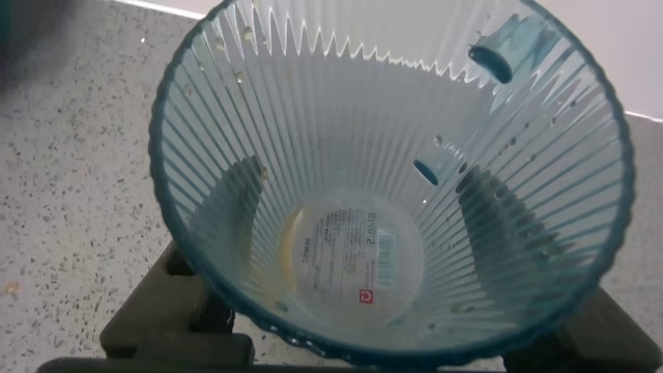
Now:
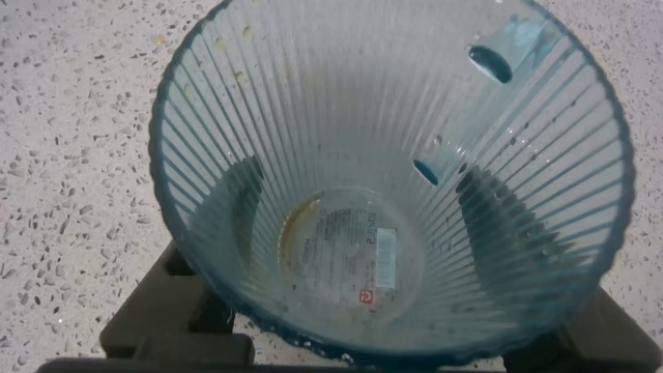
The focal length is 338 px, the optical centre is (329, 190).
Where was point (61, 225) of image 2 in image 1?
[96, 305]
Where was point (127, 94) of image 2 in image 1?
[140, 205]
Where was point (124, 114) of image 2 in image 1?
[139, 220]
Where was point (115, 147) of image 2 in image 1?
[132, 245]
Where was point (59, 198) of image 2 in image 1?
[94, 285]
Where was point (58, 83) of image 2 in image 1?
[92, 202]
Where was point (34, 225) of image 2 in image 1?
[77, 306]
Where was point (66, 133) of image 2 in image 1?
[98, 237]
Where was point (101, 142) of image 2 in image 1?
[122, 242]
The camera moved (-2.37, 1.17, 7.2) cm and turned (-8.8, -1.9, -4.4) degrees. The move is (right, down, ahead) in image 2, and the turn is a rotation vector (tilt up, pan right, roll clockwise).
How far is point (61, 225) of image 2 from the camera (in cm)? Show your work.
In image 1: (96, 305)
Lens distortion: small
With the camera's turn undone = (96, 305) rotated by (8.8, 1.9, 4.4) degrees = (114, 231)
Disparity in x = 114 - 61 = 53 px
Pixels from centre = 114 - 329 = -215 px
Depth = (focal length * move right - pixels from centre * move ahead) / disparity = (338 * (-2.37) - (-215) * 7.2) / 53 = (-801.06 - (-1548)) / 53 = 746.94 / 53 = 14.1 cm
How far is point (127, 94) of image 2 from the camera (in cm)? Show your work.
In image 1: (140, 205)
Lens distortion: small
With the camera's turn undone = (140, 205) rotated by (8.8, 1.9, 4.4) degrees = (154, 139)
Disparity in y = 139 - 94 = 45 px
Pixels from centre = 139 - 190 = -51 px
Depth = (focal length * move down - pixels from centre * move ahead) / disparity = (338 * 1.17 - (-51) * 7.2) / 45 = (395.46 - (-367.2)) / 45 = 762.66 / 45 = 16.9 cm
